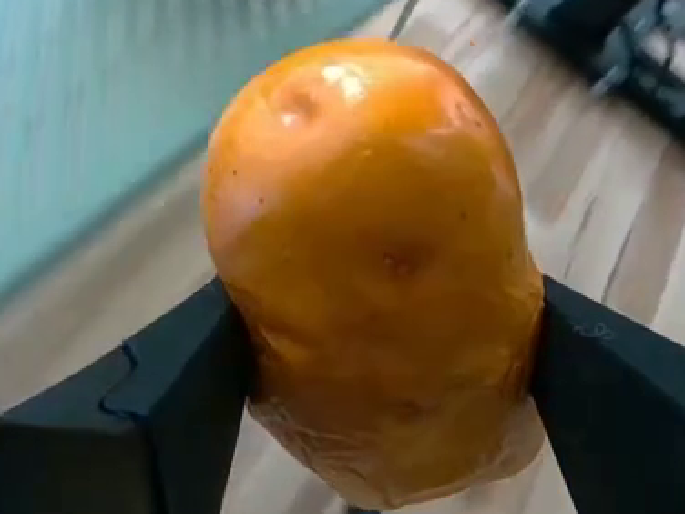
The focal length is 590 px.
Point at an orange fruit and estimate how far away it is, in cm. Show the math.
Position in the image: (374, 261)
Endpoints: (235, 305), (525, 236)
Size in the image = sqrt((525 - 235)^2 + (305 - 236)^2) = 298 px
Real size: about 4.4 cm
Distance from the camera = focal length * real size / size in the image = 590 * 4.4 / 298 = 8.7 cm
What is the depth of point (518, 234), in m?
0.088
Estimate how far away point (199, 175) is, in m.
0.376
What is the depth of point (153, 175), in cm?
19.7
